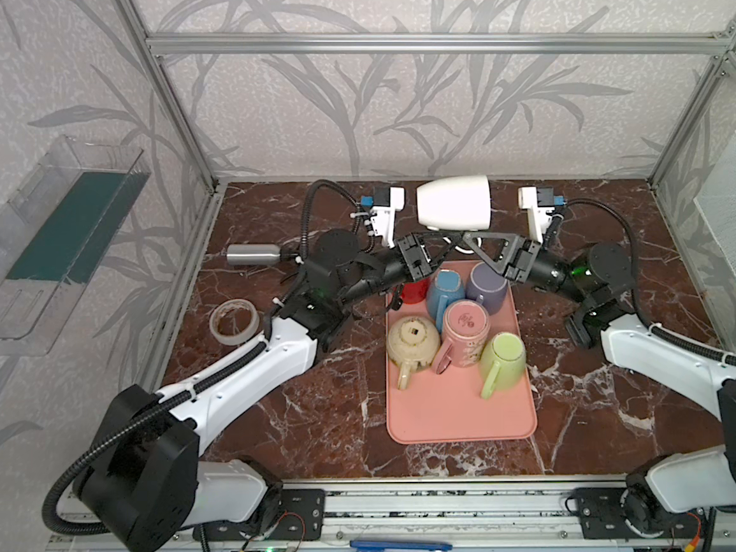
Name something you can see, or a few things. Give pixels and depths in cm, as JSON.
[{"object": "pink plastic tray", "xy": [505, 320], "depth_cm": 98.2}, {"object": "pink mug", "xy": [466, 319], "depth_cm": 85.6}]
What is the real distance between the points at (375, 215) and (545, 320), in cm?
49.5
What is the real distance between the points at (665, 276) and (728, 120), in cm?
36.5
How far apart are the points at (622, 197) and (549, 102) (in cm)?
32.3
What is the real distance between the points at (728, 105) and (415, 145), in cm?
70.5
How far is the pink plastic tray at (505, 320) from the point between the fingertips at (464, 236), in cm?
35.3
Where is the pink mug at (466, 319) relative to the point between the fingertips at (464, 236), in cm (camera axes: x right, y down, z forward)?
2.0, 15.7, 15.0
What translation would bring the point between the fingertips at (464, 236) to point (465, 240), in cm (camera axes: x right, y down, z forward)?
0.1, 0.6, -0.9
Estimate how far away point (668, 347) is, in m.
0.552
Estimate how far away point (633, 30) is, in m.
0.974
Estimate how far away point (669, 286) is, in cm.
103.7
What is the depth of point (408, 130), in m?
1.169
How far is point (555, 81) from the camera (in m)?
1.068
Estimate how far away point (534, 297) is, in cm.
101.9
